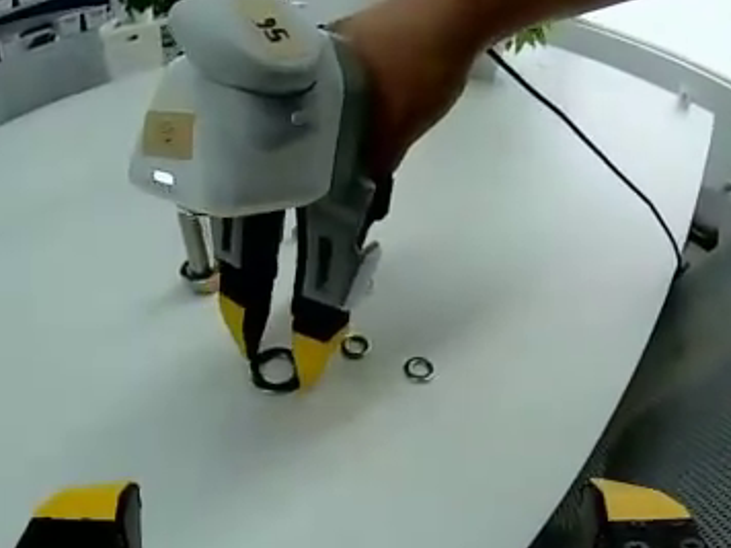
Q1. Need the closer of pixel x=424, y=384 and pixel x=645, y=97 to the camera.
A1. pixel x=424, y=384

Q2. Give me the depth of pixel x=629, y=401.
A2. ~263 mm

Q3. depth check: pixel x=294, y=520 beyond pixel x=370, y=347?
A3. no

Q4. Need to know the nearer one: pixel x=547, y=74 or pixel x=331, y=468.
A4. pixel x=331, y=468

